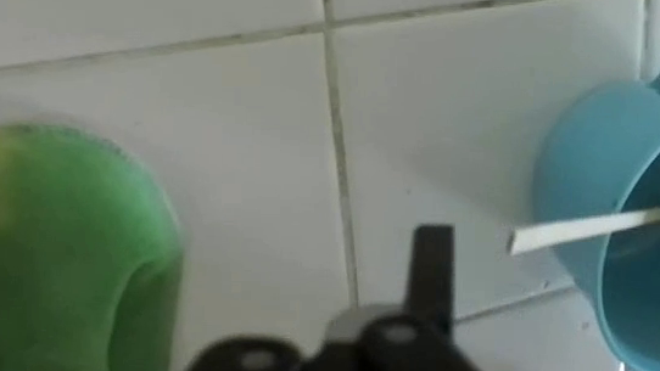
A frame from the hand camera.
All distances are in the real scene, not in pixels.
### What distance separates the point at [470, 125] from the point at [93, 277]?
about 122 millimetres

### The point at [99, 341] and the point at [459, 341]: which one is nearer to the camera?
the point at [99, 341]

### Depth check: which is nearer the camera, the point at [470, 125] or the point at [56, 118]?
the point at [56, 118]

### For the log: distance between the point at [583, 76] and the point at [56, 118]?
about 163 millimetres

